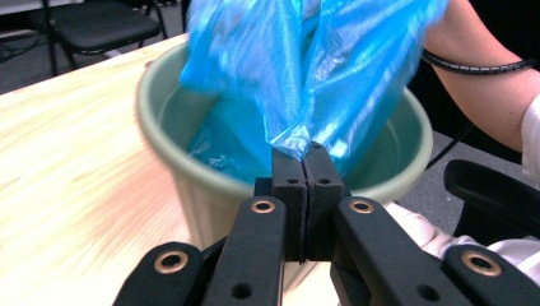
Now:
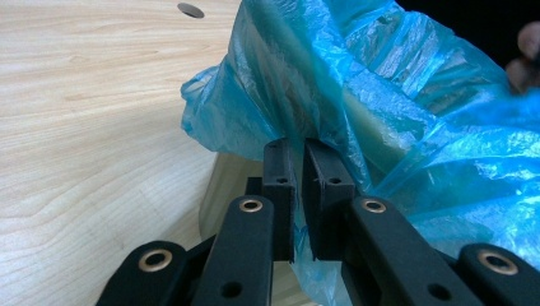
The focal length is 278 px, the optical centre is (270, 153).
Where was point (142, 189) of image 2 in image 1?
[144, 230]
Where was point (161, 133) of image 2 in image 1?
[151, 182]
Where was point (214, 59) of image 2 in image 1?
hidden
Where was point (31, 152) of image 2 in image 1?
[60, 228]
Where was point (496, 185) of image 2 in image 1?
hidden
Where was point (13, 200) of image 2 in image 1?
[56, 266]
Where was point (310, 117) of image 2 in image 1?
moved
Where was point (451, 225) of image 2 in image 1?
hidden
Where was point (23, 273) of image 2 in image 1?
out of view
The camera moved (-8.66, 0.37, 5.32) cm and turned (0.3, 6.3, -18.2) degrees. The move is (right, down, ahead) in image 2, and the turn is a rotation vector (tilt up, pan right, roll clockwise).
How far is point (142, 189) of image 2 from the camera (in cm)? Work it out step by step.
Same point in image 1: (144, 230)
Lens distortion: small
Without the rotation = (144, 230) rotated by (-0.3, -6.3, 18.2) degrees = (86, 185)
Shift in x = 86 - 142 = -56 px
Pixels from centre = 86 - 270 = -184 px
Depth = (focal length * move right - pixels from centre * move ahead) / shift = (278 * (-8.66) - (-184) * 5.32) / (-56) = (-2407.48 - (-978.88)) / (-56) = -1428.6 / (-56) = 25.5 cm
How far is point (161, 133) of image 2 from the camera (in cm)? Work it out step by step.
Same point in image 1: (151, 182)
Lens distortion: small
Without the rotation = (151, 182) rotated by (-0.3, -6.3, 18.2) degrees = (110, 139)
Shift in x = 110 - 161 = -51 px
Pixels from centre = 110 - 270 = -160 px
Depth = (focal length * move right - pixels from centre * move ahead) / shift = (278 * (-8.66) - (-160) * 5.32) / (-51) = (-2407.48 - (-851.2)) / (-51) = -1556.28 / (-51) = 30.5 cm
